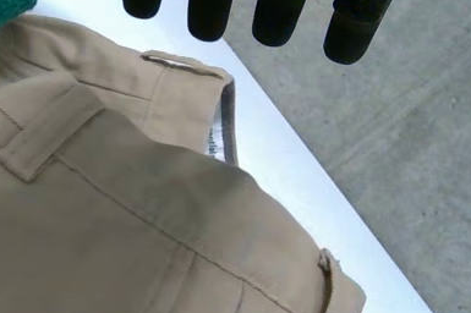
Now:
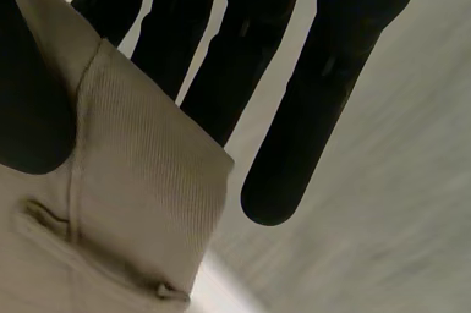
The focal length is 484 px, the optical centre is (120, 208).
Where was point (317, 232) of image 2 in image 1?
[434, 117]
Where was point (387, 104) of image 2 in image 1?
out of view
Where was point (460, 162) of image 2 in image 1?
out of view
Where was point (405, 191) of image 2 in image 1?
out of view
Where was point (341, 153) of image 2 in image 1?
out of view
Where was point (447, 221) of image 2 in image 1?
out of view
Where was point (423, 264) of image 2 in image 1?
out of view
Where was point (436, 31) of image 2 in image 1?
out of view
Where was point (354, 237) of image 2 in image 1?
out of view
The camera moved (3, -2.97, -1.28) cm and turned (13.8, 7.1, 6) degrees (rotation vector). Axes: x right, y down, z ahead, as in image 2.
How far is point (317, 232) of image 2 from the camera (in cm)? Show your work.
Match in image 1: (434, 117)
Lens distortion: too large to triangulate
Estimated depth ≈ 58.1 cm
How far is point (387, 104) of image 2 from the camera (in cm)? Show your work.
Match in image 1: out of view, so can't triangulate
Estimated depth ≈ 54.3 cm
